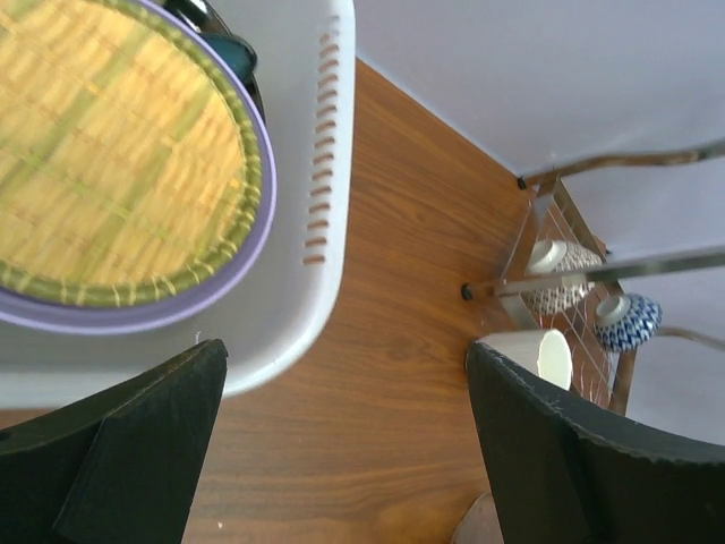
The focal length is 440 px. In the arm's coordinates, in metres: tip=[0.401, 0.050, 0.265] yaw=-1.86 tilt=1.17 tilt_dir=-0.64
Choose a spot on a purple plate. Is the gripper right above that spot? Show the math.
Purple plate: pixel (28, 312)
Going straight down, the gripper lands at: (146, 357)
Gap right in the picture: about -0.081 m
Gap up in the picture: about 0.018 m
Picture right, in the arm's axes = (cos(yaw), sin(yaw)) = (cos(-1.86), sin(-1.86)) = (-0.285, -0.958)
Picture up, in the arm's axes = (-sin(yaw), cos(yaw)) = (0.958, -0.285)
Move = gap right * picture right + gap up * picture up = -0.081 * (-0.285, -0.958) + 0.018 * (0.958, -0.285) = (0.040, 0.072) m
New position = tip + move = (0.401, 0.050) + (0.040, 0.072) = (0.441, 0.122) m
Distance to move = sqrt(0.040^2 + 0.072^2) = 0.082 m
Lined up (within 0.02 m)? 0.082 >= 0.02, so no
